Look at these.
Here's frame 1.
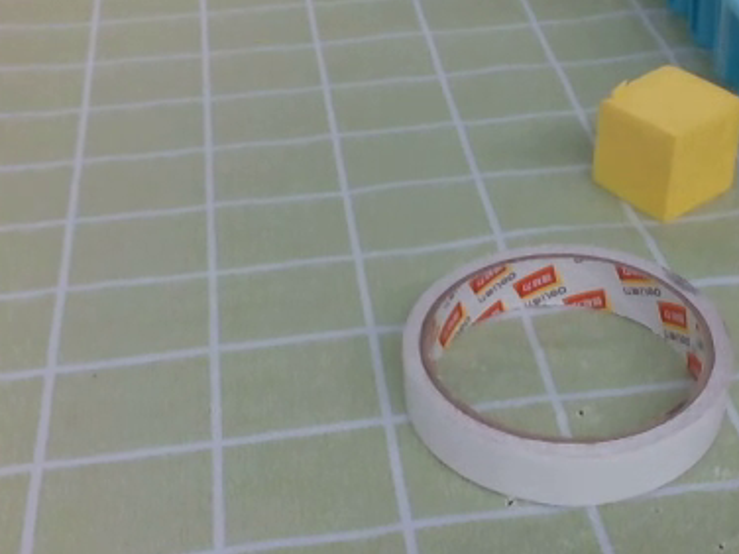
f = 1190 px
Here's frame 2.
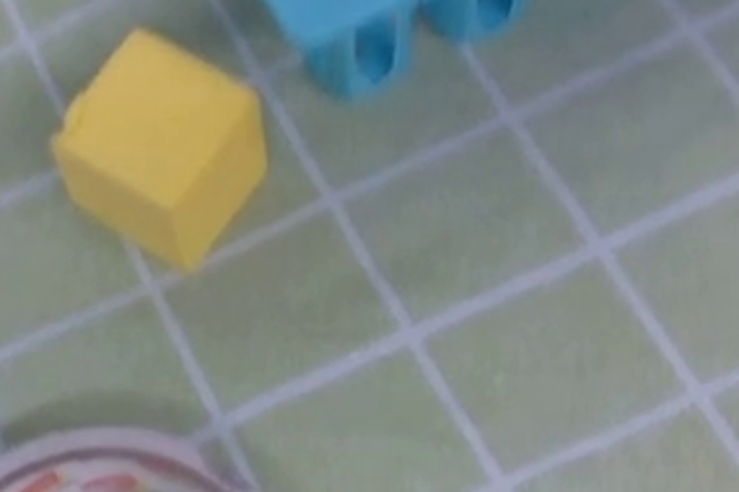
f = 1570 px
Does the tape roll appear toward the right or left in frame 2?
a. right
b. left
b
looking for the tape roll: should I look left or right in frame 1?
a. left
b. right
b
